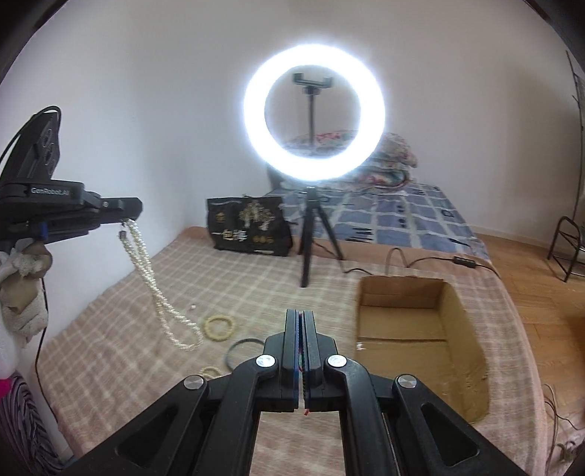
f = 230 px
The spot at column 330, row 82: less than 20 centimetres from camera?

Nope.

what's the real distance the spot at column 371, row 289 to the spot at column 435, row 162
Round it.

141 centimetres.

Say the depth of the spot at column 371, row 289. Round it.

37 centimetres.

